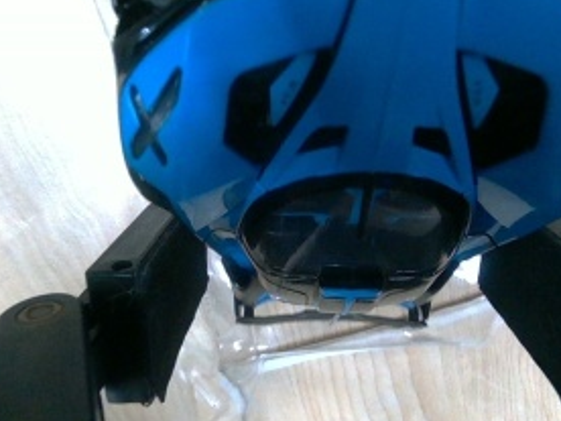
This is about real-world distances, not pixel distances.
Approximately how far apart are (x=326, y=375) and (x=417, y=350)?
5.3cm

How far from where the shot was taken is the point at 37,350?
0.189ft

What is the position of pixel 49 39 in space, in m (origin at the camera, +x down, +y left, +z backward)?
(-0.062, 0.084, -0.163)

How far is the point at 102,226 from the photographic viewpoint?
7.70 inches

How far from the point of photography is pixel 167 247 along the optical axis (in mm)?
80

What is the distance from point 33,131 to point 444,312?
0.21 meters

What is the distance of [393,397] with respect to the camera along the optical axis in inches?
10.28

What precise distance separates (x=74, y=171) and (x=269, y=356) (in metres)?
0.13

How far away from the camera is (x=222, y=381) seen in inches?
9.47

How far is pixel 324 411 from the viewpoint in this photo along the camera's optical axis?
260 millimetres

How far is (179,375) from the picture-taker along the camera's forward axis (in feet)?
0.77

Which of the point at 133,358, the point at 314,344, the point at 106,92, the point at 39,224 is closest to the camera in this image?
the point at 133,358

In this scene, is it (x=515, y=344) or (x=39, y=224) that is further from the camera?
(x=515, y=344)

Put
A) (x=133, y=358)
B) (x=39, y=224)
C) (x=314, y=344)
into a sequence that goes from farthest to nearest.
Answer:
(x=314, y=344) → (x=39, y=224) → (x=133, y=358)

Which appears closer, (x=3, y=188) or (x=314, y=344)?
(x=3, y=188)

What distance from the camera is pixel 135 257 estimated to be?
2.90 inches

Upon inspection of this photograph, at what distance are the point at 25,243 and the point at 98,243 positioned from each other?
0.03 meters

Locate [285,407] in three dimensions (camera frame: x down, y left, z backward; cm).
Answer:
(11.3, -0.3, -25.5)

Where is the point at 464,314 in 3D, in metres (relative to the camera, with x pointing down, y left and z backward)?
(0.057, -0.102, -0.240)

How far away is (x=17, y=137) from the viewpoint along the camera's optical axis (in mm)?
176

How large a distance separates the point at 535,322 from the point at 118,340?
74 mm

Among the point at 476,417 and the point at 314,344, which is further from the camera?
the point at 476,417

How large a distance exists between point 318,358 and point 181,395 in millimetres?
76
